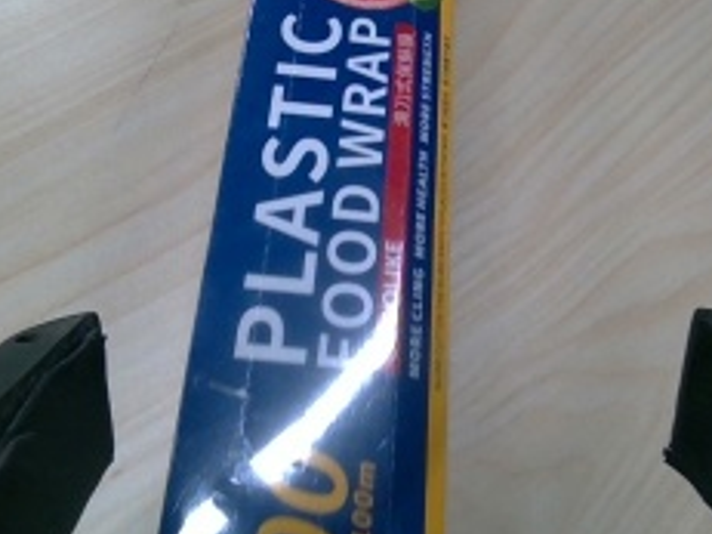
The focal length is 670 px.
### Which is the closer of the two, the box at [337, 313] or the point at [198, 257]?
box at [337, 313]

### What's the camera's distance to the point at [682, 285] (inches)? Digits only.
8

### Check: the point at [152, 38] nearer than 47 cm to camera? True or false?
true

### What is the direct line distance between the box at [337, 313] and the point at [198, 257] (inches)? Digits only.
3

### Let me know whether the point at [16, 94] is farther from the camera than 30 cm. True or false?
false

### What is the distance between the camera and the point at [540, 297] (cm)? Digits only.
20

